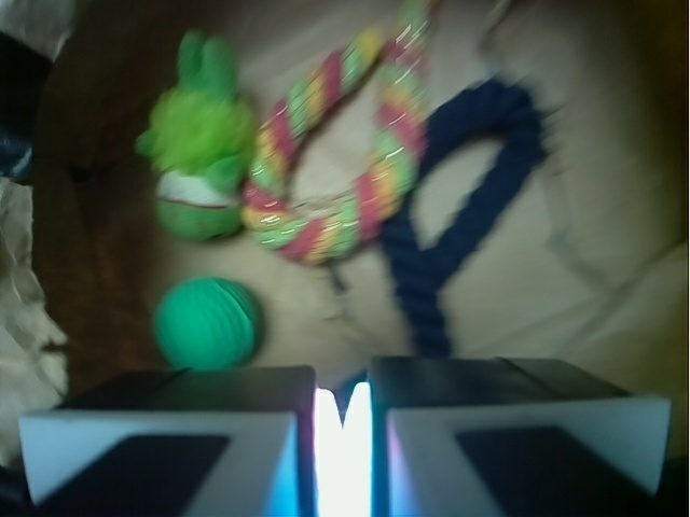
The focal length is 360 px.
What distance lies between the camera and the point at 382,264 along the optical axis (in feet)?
0.503

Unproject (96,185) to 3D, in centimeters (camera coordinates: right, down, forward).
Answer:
(-11.2, -3.8, 16.6)

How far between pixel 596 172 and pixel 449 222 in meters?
0.064

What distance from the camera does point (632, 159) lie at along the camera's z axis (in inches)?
5.36

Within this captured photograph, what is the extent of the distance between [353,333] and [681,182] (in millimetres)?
154

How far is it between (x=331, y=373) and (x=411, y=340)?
3.9 centimetres

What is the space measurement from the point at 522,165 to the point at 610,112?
4.6cm

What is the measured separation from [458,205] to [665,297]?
0.314ft

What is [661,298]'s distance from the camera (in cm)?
13.6

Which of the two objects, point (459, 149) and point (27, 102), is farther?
point (459, 149)

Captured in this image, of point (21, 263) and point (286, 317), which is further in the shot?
point (286, 317)

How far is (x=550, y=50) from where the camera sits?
138mm

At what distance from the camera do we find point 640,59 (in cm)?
13.2

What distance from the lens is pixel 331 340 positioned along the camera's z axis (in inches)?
6.29

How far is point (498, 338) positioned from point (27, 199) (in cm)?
16.9

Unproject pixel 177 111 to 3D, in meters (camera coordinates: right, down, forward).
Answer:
(-0.054, -0.055, 0.126)

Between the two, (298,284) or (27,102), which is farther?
(298,284)

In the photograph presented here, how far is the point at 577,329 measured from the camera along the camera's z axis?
143mm

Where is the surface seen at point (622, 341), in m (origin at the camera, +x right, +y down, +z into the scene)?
(0.123, 0.033, 0.139)

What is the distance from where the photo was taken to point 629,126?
135 millimetres

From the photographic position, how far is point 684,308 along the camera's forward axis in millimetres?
134
